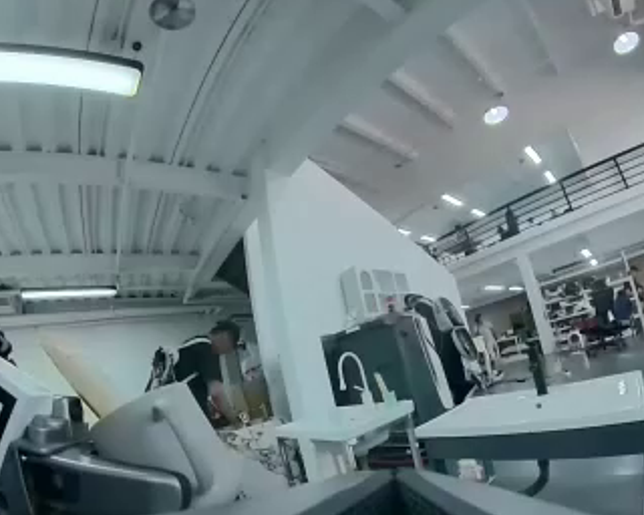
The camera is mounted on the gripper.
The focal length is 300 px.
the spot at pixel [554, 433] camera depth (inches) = 19.9
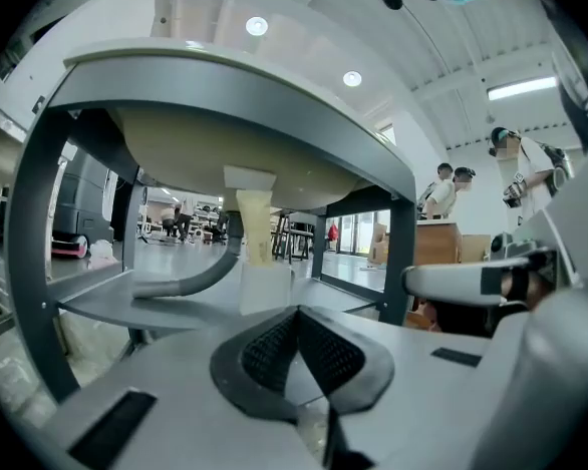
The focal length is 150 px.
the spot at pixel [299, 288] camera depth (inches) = 18.1
